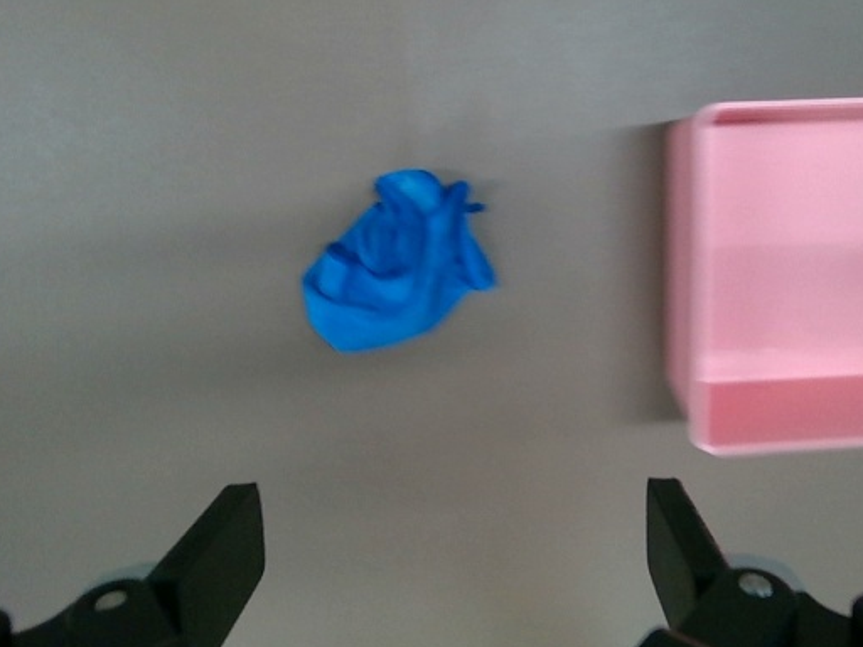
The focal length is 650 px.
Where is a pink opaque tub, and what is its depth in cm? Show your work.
Pixel: (852, 278)
Opposite edges: (845, 100), (858, 445)
Span in pixels = √((858 - 845)² + (445 - 100)²) = 345 px
Actual span ≈ 25.3 cm
Depth = focal length · actual span / span in pixels = 650 · 25.3 / 345 = 47.7 cm
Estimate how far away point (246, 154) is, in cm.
50.5
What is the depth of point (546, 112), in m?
0.502
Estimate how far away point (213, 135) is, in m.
0.501
